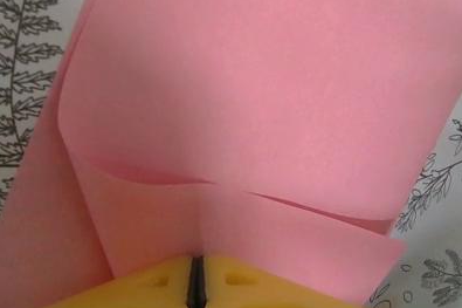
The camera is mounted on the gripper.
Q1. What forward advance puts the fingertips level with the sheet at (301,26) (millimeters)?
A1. 19 mm

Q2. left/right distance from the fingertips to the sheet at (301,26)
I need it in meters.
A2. Right 0.021 m

